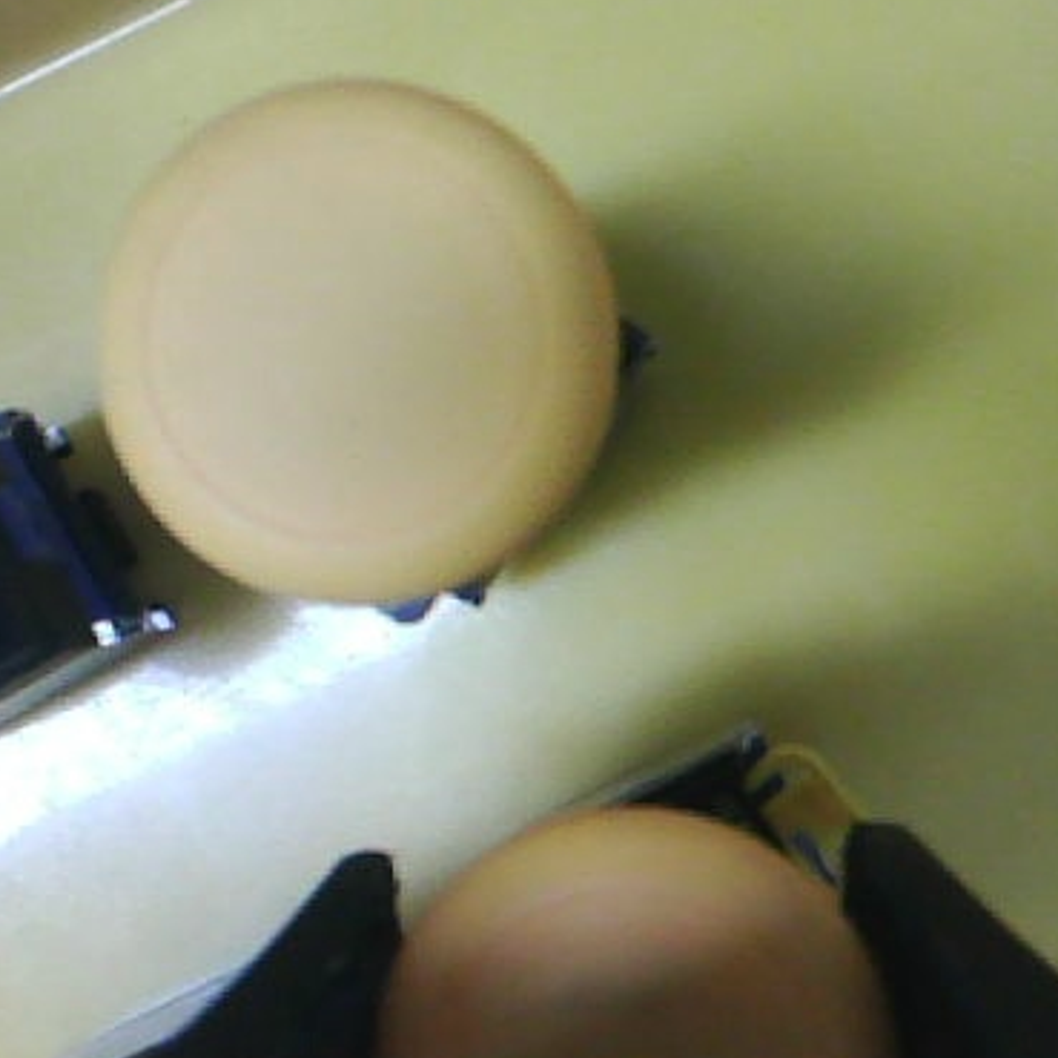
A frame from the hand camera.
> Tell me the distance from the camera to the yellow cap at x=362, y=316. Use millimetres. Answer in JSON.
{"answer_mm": 102}
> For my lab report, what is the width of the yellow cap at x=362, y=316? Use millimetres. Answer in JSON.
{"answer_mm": 38}
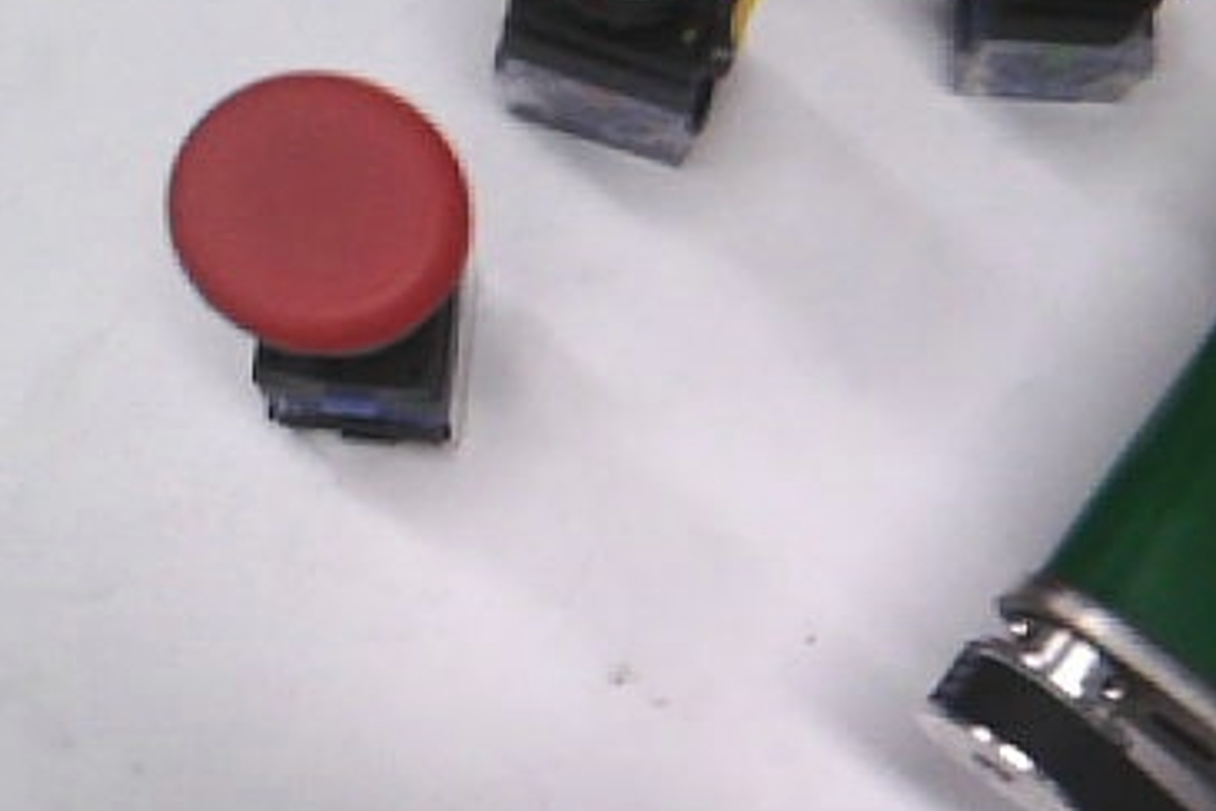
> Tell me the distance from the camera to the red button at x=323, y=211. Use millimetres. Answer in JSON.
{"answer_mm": 213}
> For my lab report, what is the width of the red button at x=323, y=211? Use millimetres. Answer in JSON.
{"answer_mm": 37}
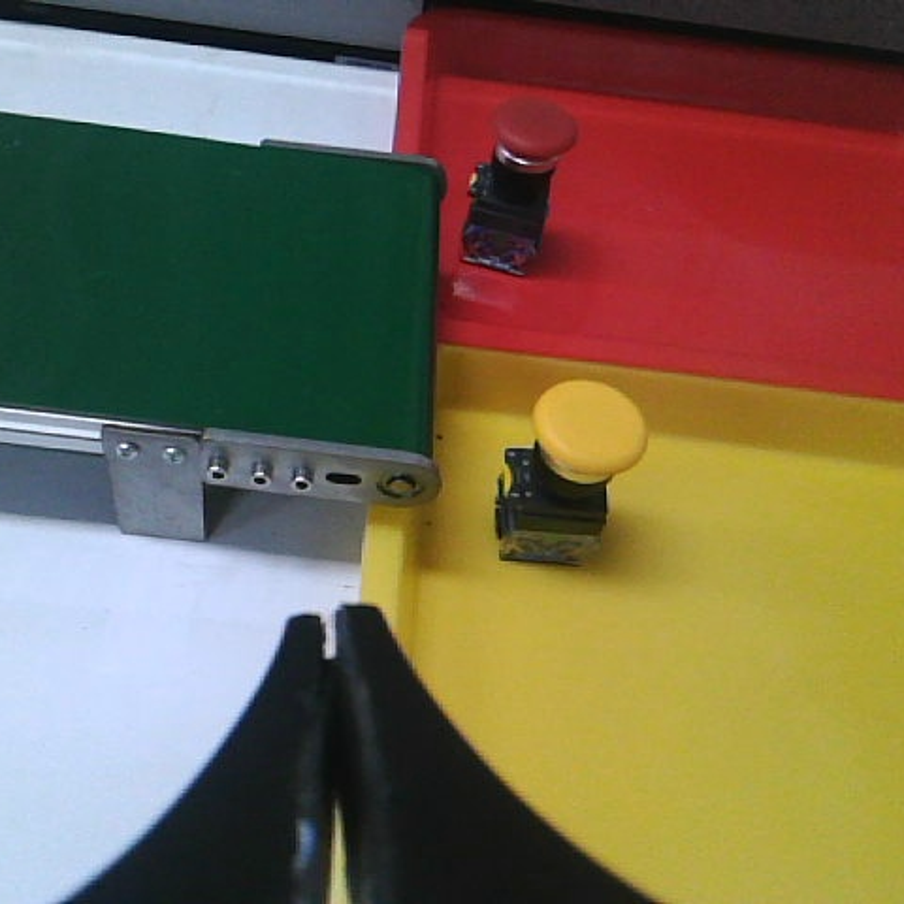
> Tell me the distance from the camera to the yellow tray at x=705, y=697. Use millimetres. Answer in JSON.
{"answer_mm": 335}
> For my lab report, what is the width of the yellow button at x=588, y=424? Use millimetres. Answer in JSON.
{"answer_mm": 36}
